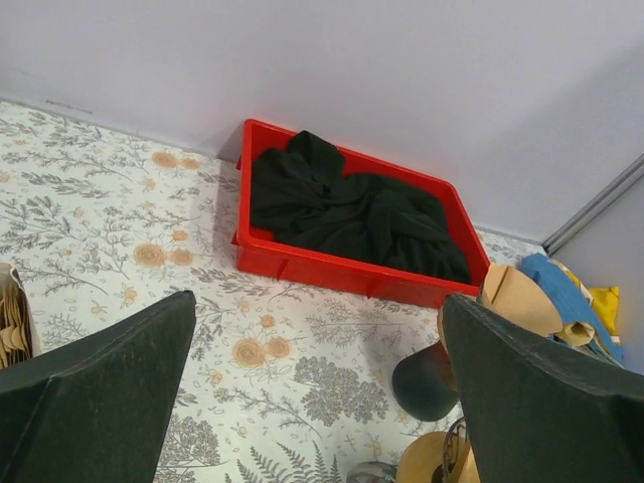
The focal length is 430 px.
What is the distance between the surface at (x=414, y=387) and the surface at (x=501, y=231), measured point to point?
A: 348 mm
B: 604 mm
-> B: 604 mm
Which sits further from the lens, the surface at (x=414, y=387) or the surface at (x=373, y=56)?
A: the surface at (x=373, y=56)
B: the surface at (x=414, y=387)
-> A: the surface at (x=373, y=56)
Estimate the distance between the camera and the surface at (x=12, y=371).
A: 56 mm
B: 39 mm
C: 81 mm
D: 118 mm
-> C: 81 mm
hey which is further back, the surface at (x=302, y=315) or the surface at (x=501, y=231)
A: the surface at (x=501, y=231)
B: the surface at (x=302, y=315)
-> A: the surface at (x=501, y=231)
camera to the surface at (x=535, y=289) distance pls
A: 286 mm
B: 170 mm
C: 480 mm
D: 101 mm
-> C: 480 mm
